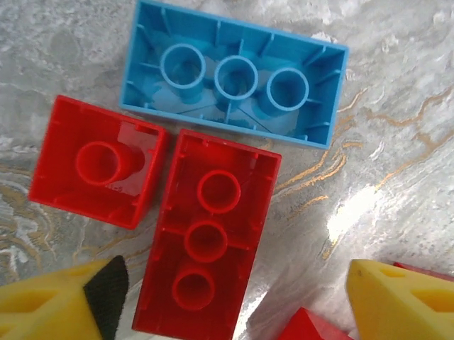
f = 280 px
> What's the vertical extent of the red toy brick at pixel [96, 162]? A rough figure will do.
0.02 meters.
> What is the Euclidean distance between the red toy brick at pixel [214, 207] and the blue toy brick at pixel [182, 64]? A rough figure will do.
0.05 meters.
